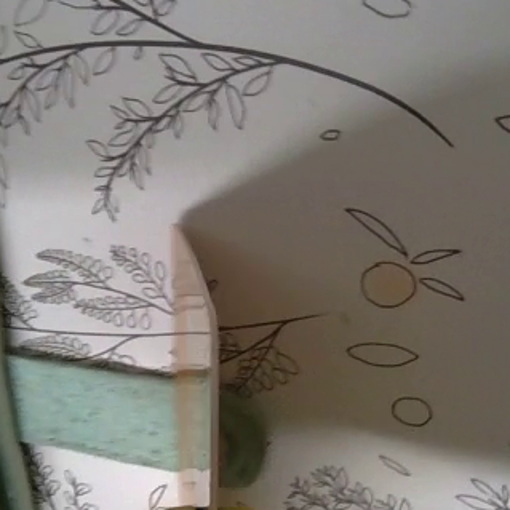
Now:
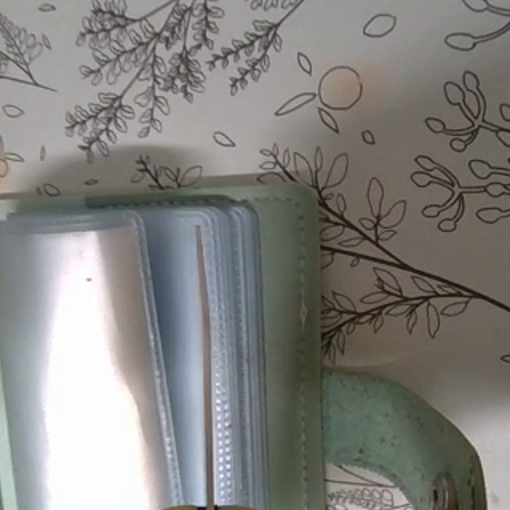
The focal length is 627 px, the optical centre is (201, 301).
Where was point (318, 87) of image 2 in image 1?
out of view
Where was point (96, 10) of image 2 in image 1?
out of view
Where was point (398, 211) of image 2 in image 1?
out of view
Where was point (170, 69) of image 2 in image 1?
out of view
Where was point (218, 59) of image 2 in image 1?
out of view
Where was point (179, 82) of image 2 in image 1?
out of view
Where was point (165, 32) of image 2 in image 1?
out of view
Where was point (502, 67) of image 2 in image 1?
out of view
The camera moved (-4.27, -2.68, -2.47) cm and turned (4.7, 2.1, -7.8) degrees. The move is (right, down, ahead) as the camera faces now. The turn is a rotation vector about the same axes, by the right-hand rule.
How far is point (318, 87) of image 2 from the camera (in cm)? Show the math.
In image 1: out of view, so can't triangulate
Depth by eye ~ 13.1 cm
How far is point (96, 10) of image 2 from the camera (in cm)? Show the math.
In image 1: out of view, so can't triangulate
Depth by eye ~ 15.0 cm
